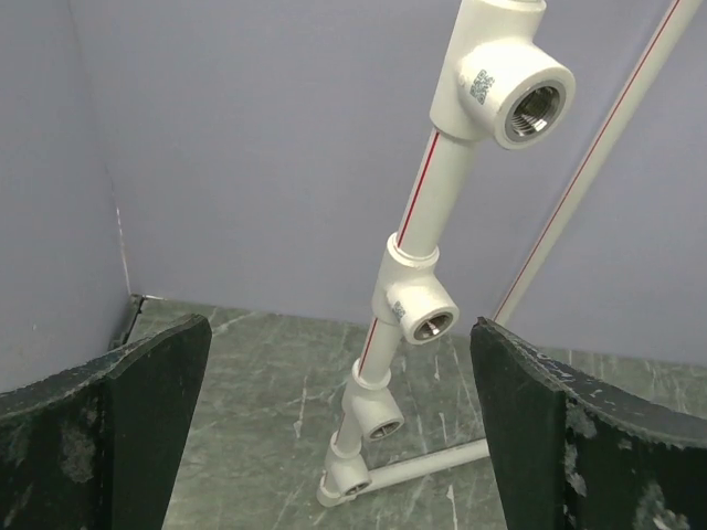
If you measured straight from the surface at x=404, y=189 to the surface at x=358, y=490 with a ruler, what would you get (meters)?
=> about 0.391 m
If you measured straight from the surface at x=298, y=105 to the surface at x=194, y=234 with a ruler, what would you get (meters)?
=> about 0.276 m
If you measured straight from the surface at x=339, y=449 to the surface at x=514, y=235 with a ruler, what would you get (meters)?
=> about 0.413 m
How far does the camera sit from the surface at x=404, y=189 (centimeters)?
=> about 67.1 cm
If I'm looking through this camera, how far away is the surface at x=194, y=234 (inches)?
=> about 29.2 in
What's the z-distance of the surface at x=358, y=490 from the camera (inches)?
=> about 20.7 in
